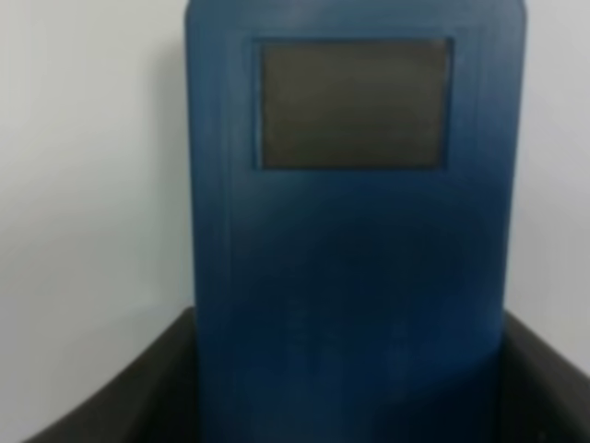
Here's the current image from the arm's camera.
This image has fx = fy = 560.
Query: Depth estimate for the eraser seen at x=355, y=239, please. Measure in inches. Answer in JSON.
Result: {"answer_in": 3.6}
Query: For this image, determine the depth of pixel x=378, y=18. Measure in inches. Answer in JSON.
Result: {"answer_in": 3.4}
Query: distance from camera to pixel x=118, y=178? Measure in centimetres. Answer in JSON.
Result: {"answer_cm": 12.5}
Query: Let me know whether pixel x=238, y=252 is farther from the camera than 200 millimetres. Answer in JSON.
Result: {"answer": false}
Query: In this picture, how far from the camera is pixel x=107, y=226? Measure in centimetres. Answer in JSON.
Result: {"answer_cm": 12.6}
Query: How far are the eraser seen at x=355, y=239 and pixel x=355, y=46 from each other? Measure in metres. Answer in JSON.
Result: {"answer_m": 0.030}
